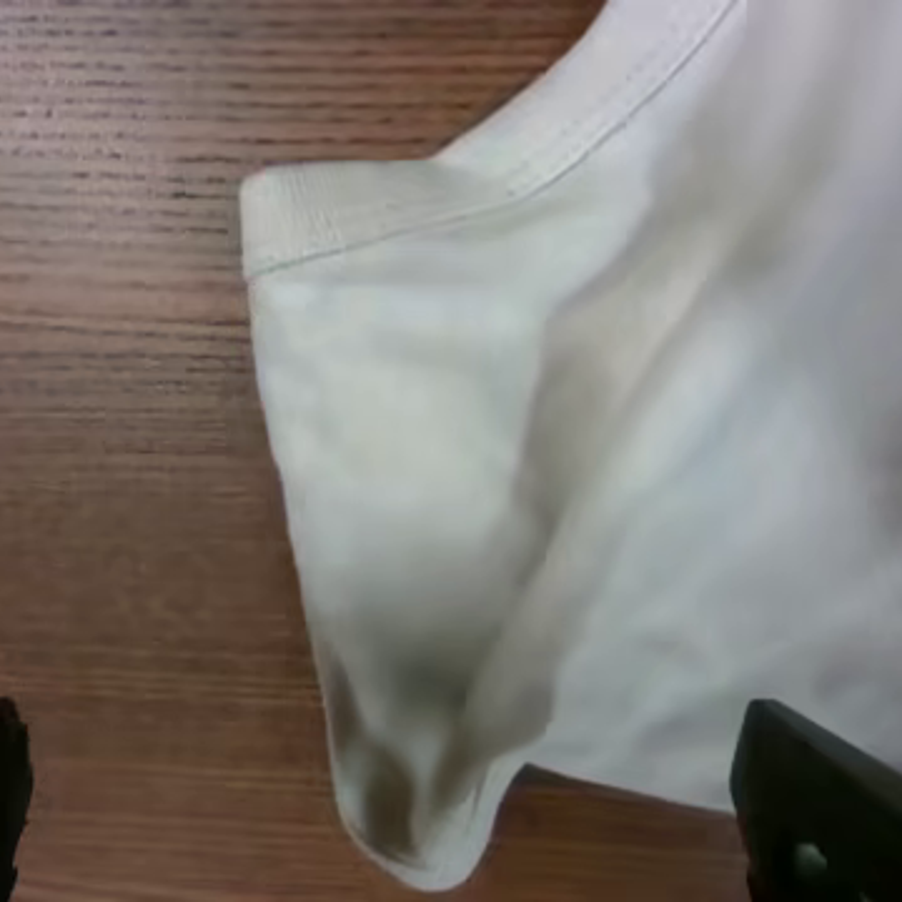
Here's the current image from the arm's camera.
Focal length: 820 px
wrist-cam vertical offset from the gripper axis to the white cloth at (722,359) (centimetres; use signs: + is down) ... -2.8
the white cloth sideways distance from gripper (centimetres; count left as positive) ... -5.5
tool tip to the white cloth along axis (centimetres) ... 5.4
